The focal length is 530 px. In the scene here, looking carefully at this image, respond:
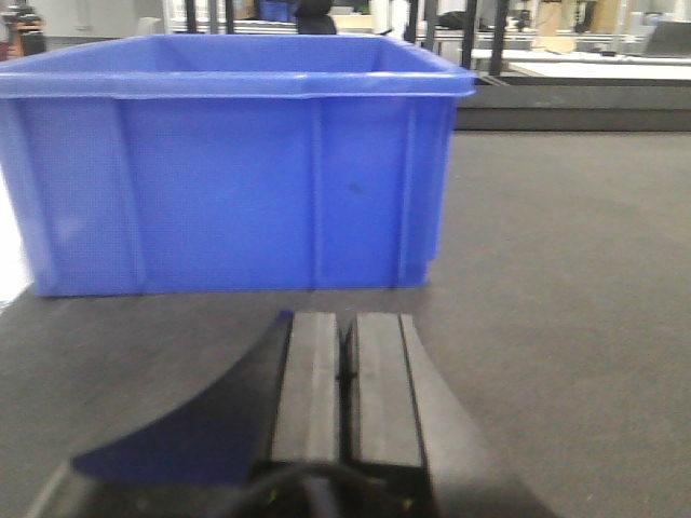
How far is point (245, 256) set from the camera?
40.8cm

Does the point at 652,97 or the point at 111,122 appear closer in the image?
the point at 111,122

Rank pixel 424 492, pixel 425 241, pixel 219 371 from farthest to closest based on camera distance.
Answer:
pixel 425 241 → pixel 219 371 → pixel 424 492

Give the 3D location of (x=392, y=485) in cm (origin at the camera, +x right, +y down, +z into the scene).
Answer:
(0.8, 3.3, 7.1)

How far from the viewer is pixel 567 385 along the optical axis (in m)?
0.329

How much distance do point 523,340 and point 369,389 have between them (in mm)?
316

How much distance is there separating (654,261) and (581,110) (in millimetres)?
642

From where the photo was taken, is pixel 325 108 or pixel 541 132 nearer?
pixel 325 108

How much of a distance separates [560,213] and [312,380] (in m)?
0.593

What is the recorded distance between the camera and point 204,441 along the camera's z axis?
0.069 m

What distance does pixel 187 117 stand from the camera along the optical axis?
0.359m

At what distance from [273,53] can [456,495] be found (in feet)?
2.435

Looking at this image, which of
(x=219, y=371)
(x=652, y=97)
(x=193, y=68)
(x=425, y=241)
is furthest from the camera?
(x=652, y=97)

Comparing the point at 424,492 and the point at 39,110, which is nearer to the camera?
the point at 424,492

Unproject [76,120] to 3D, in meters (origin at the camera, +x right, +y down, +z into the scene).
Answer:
(-0.167, -0.075, 0.349)

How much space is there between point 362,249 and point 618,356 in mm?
190

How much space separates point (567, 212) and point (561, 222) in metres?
0.038

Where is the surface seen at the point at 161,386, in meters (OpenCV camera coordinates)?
(-0.102, 0.089, 0.318)

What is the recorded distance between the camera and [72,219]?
384 mm

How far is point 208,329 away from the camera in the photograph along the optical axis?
14.81 inches

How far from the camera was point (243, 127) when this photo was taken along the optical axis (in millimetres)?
366

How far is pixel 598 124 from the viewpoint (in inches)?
41.74

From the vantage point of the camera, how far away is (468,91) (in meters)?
0.365
